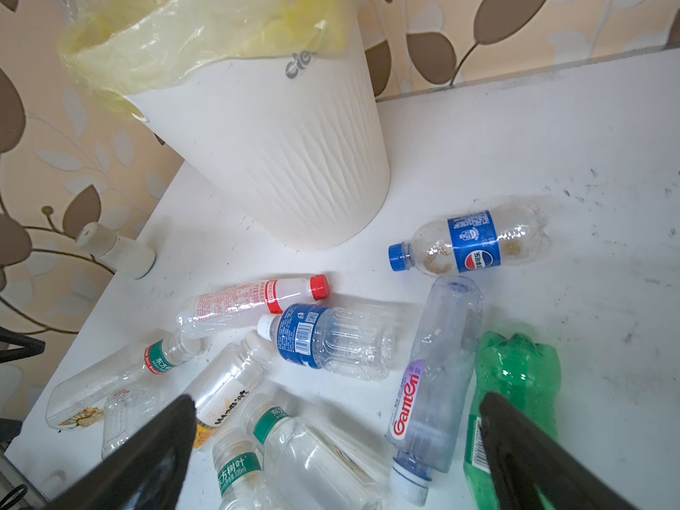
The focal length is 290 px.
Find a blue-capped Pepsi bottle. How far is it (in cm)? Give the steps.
Pixel: (500, 236)
Edge pixels: (461, 216), (474, 269)
Span in the image = sqrt((474 - 461)**2 + (269 - 216)**2) = 55 px
Real span ~ 5.4 cm
Distance = focal length * real span / span in the image = 290 * 5.4 / 55 = 28.5 cm
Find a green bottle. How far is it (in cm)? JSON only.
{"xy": [517, 365], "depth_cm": 22.4}
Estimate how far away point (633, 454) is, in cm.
21.7
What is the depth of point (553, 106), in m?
0.393
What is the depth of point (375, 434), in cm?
28.7
